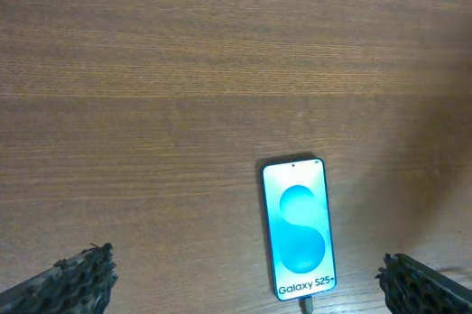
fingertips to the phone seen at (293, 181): 0.238 m
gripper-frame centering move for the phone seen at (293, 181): right by 0.045 m, then down by 0.092 m
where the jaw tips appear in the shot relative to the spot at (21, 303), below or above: above
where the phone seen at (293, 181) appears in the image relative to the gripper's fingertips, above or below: above
